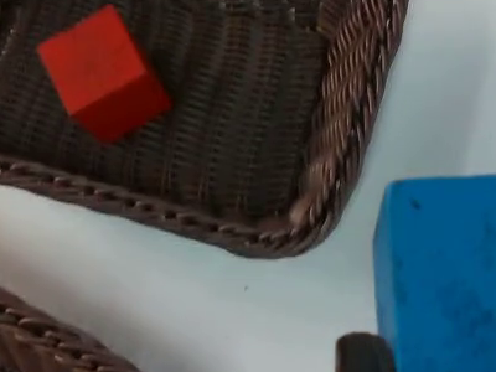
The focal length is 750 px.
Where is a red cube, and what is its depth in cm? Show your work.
Location: (109, 88)
Opposite edges: (72, 27), (132, 129)
Size in the image = sqrt((132 - 72)^2 + (129 - 27)^2) = 118 px
Physical size ≈ 6.5 cm
Depth = focal length * physical size / size in the image = 750 * 6.5 / 118 = 41.3 cm
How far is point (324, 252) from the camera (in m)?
0.43
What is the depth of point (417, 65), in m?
0.46
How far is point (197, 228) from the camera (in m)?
0.37
